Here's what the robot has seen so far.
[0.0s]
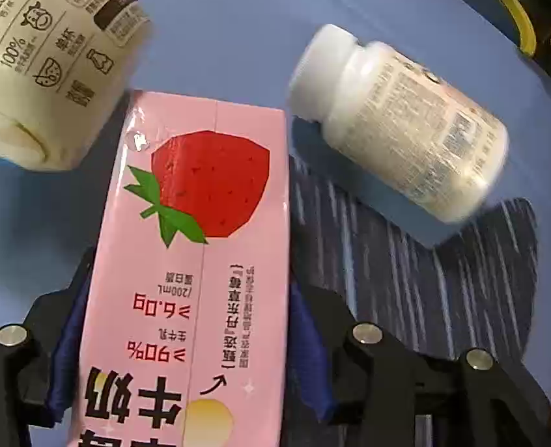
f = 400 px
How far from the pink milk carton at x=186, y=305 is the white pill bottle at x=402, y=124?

It comes to 92 mm.

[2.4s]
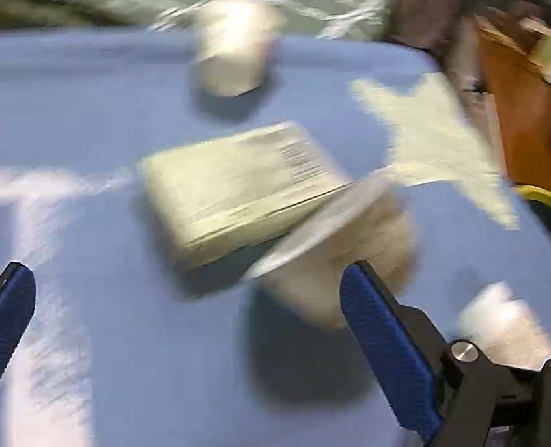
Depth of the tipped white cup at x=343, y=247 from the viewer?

192 mm from the camera.

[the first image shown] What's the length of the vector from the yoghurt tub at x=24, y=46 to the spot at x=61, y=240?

~76 mm

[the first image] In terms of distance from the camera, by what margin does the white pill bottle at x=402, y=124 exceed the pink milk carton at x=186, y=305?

That's about 40 mm.

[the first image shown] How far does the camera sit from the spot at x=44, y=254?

Around 127 mm.

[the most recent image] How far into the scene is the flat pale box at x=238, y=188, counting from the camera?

The flat pale box at x=238, y=188 sits about 243 mm away.

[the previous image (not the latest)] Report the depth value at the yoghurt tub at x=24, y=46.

Its depth is about 75 mm.

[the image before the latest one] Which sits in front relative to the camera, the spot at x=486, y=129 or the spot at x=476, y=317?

The spot at x=486, y=129.

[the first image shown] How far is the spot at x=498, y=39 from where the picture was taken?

The depth is 240 mm.

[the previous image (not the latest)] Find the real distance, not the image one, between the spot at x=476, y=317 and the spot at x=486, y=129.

Close to 79 mm.

